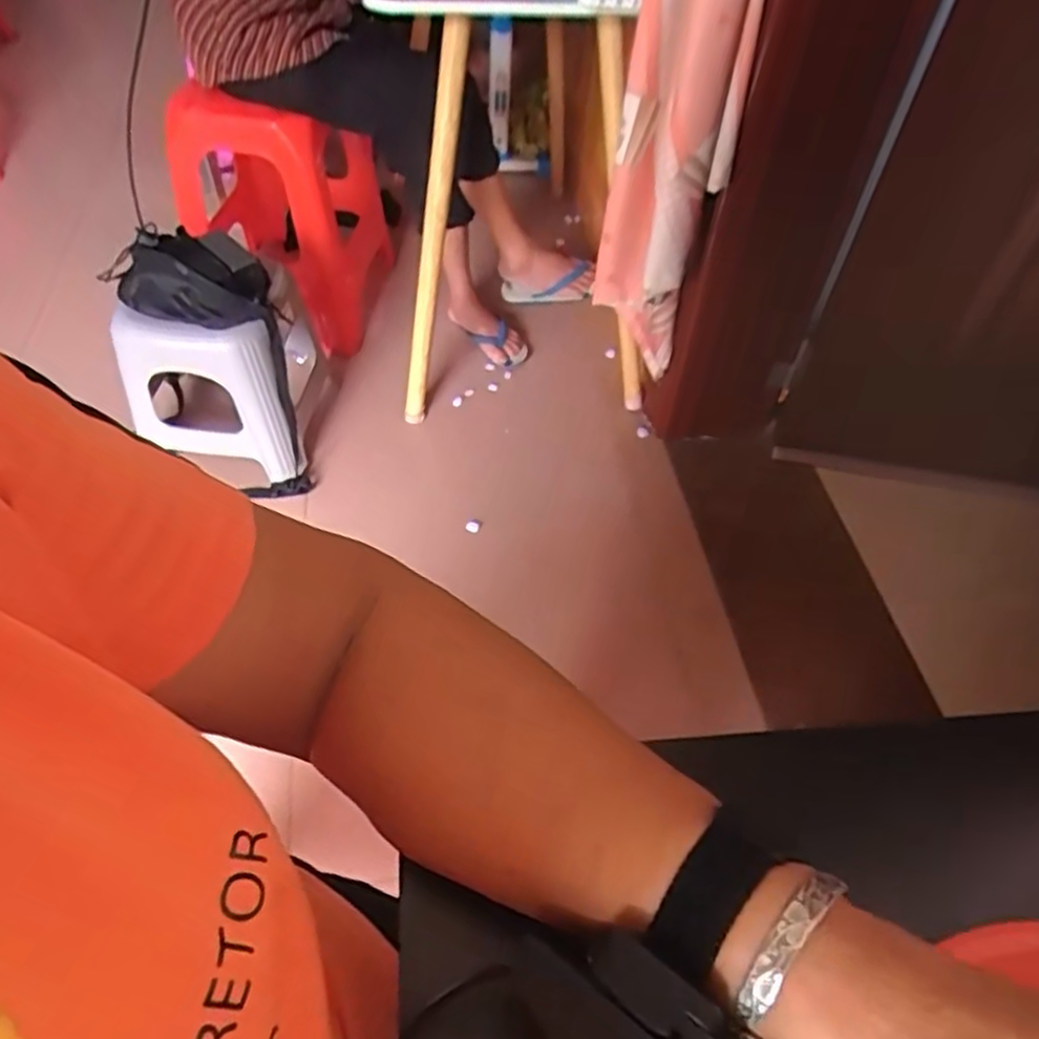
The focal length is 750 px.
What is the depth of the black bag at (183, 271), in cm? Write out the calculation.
Opposite edges: (116, 262), (270, 280)
Real size ≈ 24.9 cm
Size in pixels = √((270 − 116)² + (280 − 262)²) = 155 px
Distance from the camera = focal length × real size ÷ size in pixels = 750 × 24.9 ÷ 155 = 120.5 cm
